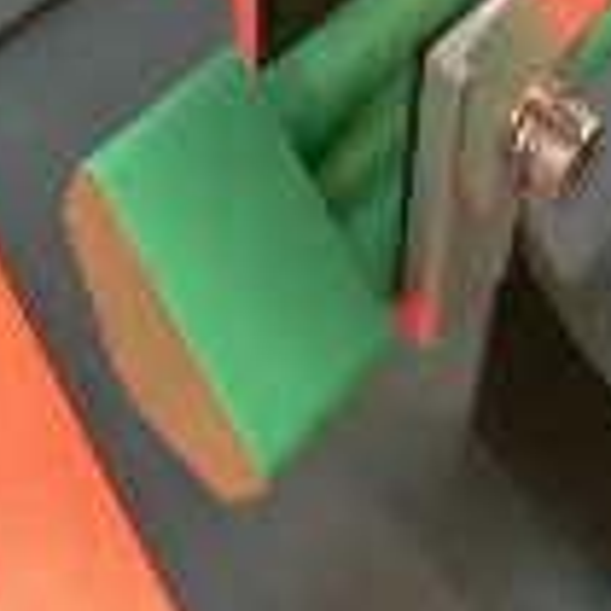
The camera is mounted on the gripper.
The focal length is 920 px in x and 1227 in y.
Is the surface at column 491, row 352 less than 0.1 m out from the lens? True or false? False
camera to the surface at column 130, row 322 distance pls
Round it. 0.13 m
